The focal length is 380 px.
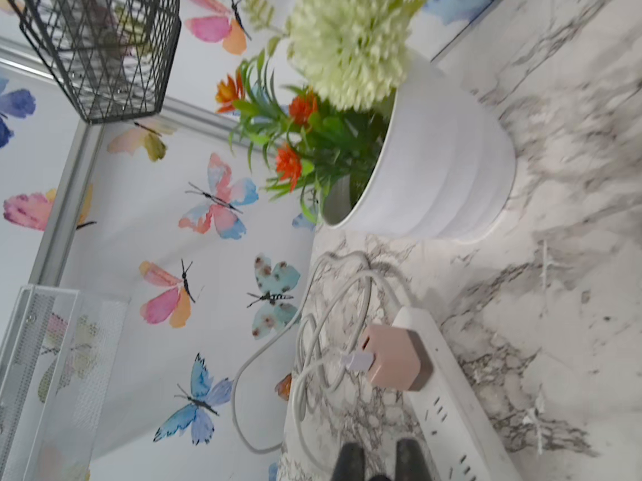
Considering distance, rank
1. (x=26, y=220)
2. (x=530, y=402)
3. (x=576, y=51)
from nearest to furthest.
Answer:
(x=530, y=402) → (x=576, y=51) → (x=26, y=220)

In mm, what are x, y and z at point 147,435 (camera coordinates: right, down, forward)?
(-281, 303, 658)

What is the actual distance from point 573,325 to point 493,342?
0.207ft

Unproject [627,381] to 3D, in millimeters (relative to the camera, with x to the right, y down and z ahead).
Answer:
(151, 64, 165)

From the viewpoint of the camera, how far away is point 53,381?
1.564ft

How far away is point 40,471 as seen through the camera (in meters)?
0.478

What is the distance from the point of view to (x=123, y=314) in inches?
20.80

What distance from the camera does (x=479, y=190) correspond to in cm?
24.8

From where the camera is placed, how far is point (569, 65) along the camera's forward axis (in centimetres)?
23.9

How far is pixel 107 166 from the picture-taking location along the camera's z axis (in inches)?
27.07

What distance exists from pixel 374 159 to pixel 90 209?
1.891 feet

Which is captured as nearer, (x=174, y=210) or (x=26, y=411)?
(x=26, y=411)

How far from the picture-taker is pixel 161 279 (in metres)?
0.695

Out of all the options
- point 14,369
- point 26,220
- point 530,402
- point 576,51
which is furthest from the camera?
point 26,220

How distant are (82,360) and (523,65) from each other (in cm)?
56.5

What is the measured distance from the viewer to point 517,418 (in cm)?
22.1

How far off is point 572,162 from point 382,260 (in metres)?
0.244

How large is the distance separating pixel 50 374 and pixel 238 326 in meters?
0.271

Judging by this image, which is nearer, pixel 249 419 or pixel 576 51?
pixel 576 51

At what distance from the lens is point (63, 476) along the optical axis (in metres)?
0.494

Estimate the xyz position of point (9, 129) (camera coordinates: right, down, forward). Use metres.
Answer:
(-0.471, -0.159, 0.651)

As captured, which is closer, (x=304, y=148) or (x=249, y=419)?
(x=304, y=148)

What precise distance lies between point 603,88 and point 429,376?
0.696 feet
